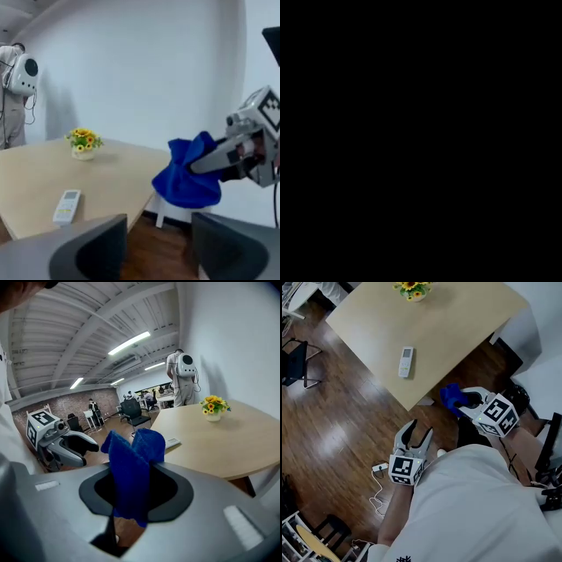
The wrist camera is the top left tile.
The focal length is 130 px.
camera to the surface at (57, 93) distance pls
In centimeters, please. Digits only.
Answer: 146.3
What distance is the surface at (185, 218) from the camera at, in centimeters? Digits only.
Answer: 104.5
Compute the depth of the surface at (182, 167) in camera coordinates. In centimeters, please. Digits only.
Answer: 18.9
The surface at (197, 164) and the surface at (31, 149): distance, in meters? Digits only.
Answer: 0.970
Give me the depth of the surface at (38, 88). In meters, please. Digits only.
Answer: 1.623
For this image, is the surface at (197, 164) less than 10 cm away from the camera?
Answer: no
